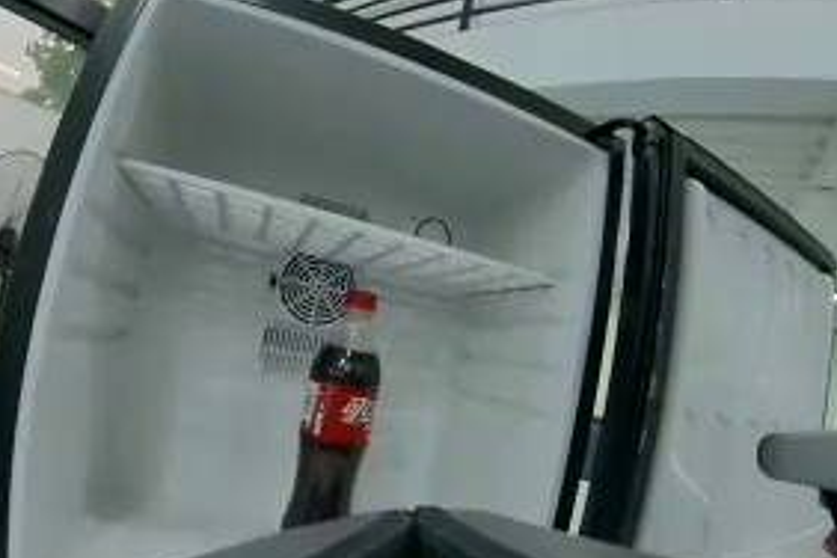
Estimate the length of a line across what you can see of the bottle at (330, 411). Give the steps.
Actual size ~ 6.0 cm
Endpoints: (303, 406), (373, 419)
Size in pixels = sqrt((373 - 303)**2 + (419 - 406)**2) = 71 px
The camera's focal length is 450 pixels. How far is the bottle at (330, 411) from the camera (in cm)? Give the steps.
Depth = focal length * actual size / size in pixels = 450 * 6.0 / 71 = 38.0 cm
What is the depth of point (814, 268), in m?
0.450
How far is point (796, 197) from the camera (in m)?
2.825
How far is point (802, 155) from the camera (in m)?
2.372
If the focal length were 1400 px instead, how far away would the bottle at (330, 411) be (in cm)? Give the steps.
Depth = focal length * actual size / size in pixels = 1400 * 6.0 / 71 = 118.3 cm
